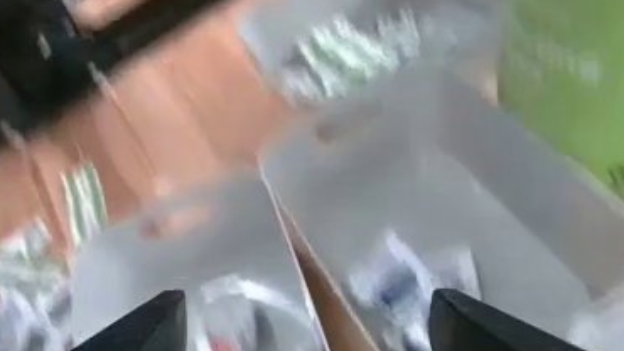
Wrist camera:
**Question:** Could you check if point (452, 152) is closer to the camera than 20 cm?
**Answer:** No

**Question:** Could you check if point (295, 36) is closer to the camera than 100 cm?
**Answer:** Yes

**Question:** Could you check if point (56, 37) is closer to the camera than 80 cm?
**Answer:** Yes

**Question:** Could you check if point (220, 194) is closer to the camera than 21 cm?
**Answer:** No

**Question:** Could you check if point (609, 340) is closer to the camera than 59 cm?
**Answer:** Yes

**Question:** Could you check if point (392, 21) is closer to the camera than 70 cm?
**Answer:** Yes

**Question:** What distance separates point (403, 174) from the camera?
**Answer:** Around 41.1 cm

**Question:** Quick check: how far is point (609, 340) from point (452, 152)?
**Answer:** Around 16.9 cm

